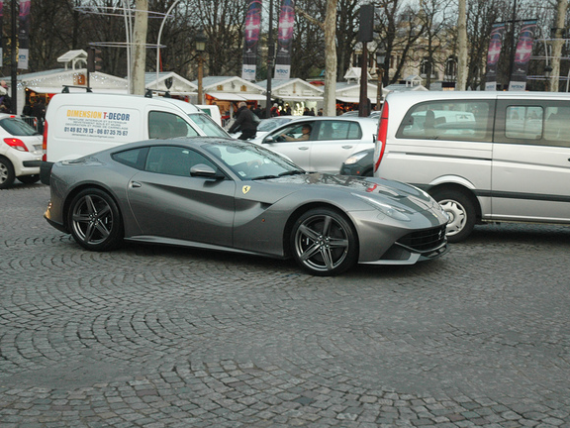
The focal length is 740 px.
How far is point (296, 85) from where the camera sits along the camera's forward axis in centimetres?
5040

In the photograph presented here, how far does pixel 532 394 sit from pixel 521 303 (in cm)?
212

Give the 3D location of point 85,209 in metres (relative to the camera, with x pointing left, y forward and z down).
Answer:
(2.18, 8.10, -0.05)

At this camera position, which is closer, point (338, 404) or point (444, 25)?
point (338, 404)

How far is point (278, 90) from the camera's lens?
49098mm

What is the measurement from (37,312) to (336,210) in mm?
2756

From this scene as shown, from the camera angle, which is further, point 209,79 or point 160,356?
point 209,79

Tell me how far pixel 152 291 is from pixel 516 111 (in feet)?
16.2

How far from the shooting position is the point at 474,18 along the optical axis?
6199 centimetres

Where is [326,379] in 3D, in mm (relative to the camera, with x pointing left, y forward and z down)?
(-231, 4163, 932)

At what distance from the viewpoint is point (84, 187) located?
8038 mm

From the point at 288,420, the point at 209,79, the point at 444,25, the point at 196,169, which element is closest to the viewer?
the point at 288,420

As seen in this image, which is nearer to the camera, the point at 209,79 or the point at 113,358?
the point at 113,358

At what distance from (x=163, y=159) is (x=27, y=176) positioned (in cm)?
849

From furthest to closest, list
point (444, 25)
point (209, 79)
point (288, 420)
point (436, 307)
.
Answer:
point (444, 25) → point (209, 79) → point (436, 307) → point (288, 420)

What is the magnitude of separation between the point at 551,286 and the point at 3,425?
4904 millimetres

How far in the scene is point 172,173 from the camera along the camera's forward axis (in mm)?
7680

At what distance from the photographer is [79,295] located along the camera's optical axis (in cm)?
614

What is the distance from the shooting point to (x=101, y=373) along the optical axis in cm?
431

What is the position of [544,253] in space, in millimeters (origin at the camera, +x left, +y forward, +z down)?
(-2984, 8488, 449)

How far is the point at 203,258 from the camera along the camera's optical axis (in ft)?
25.7

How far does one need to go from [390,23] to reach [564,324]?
51802 mm

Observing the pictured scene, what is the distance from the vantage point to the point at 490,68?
35.2 m
